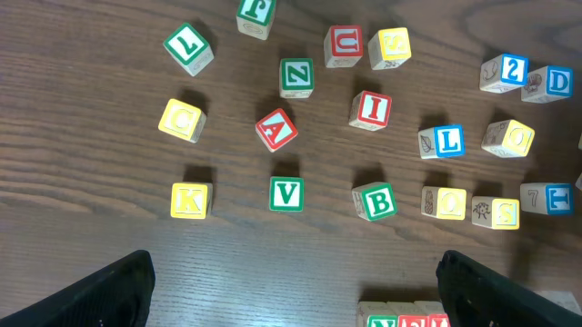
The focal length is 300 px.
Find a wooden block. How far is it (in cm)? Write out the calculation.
Location: (183, 121)
Endpoints: (176, 137), (189, 104)
Span in pixels = √((189 − 176)² + (137 − 104)²) = 35 px
Real span ≈ 3.1 cm
Depth = focal length × real span / span in pixels = 300 × 3.1 / 35 = 26.6 cm
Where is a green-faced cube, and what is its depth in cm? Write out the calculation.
Location: (186, 45)
Endpoints: (177, 61), (202, 36)
Span in pixels = √((202 − 177)² + (61 − 36)²) = 35 px
Real span ≈ 3.2 cm
Depth = focal length × real span / span in pixels = 300 × 3.2 / 35 = 27.4 cm
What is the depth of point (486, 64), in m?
0.319
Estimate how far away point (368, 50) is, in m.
0.310
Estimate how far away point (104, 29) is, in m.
0.284
